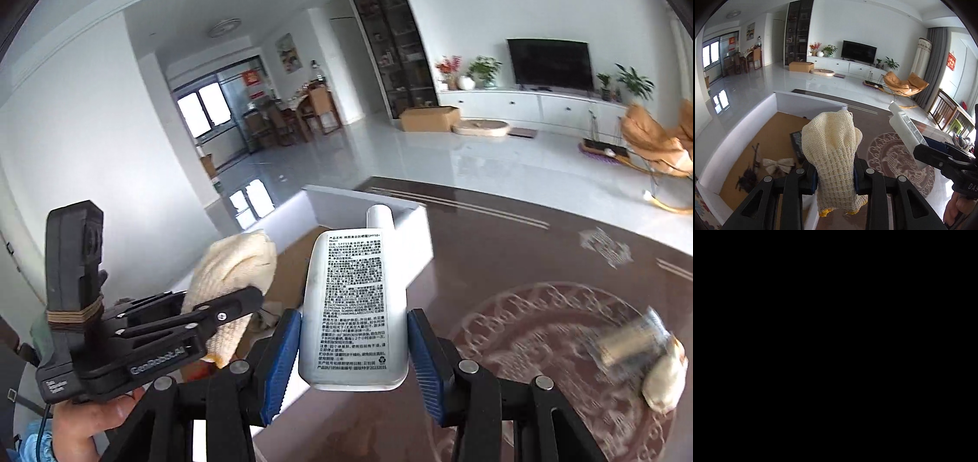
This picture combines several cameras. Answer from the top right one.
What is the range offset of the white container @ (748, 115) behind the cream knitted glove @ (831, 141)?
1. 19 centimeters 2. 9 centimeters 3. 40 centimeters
1
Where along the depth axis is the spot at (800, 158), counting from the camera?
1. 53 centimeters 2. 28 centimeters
2
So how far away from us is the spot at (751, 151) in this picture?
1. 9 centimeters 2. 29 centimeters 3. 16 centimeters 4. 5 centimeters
2
